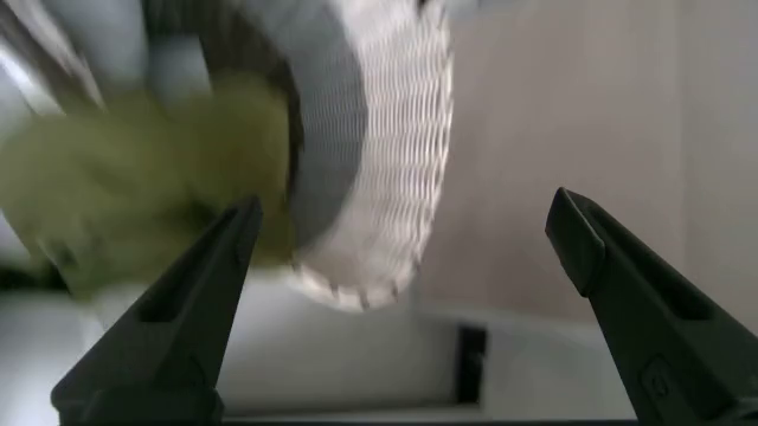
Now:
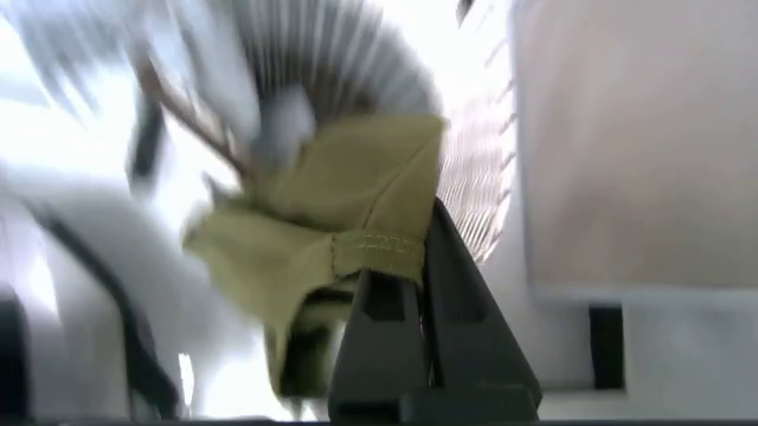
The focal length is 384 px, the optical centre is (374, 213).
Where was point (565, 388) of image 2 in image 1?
[427, 404]
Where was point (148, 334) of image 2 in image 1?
out of view
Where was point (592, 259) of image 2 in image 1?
[475, 284]
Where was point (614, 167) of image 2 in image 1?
[508, 201]
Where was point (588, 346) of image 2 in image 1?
[453, 363]
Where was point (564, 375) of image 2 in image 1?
[428, 391]
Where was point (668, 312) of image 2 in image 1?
[526, 340]
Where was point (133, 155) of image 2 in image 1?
out of view
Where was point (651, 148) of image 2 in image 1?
[543, 190]
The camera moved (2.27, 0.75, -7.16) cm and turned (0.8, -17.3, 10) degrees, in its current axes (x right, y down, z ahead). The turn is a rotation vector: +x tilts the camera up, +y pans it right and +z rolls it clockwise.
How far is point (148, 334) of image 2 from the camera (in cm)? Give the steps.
Match in image 1: out of view, so can't triangulate
Estimated depth ≈ 67.3 cm
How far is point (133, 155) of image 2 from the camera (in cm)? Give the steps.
Match in image 1: out of view, so can't triangulate
Estimated depth ≈ 69.9 cm
